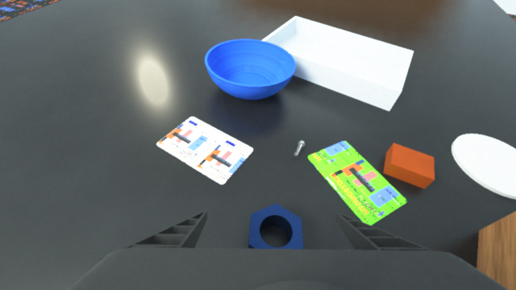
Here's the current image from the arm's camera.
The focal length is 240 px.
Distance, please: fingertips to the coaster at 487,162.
~26.5 centimeters
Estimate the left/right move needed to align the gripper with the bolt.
3.6 centimeters right
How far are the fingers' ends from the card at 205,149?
~12.1 centimeters
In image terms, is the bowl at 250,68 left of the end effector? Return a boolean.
True
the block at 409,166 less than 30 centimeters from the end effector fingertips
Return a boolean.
True
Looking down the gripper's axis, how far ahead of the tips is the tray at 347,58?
~25.8 centimeters
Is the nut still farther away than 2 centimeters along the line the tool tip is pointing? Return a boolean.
True
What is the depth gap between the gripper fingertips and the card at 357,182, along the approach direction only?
~8.3 centimeters
